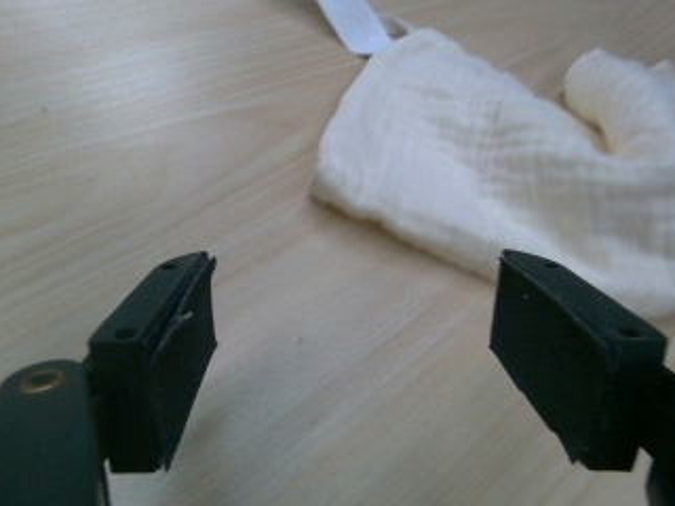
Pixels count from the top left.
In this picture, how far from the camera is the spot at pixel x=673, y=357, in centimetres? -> 16.7 centimetres
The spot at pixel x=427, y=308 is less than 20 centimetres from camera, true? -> yep
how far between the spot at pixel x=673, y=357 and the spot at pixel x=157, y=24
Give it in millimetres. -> 260 millimetres
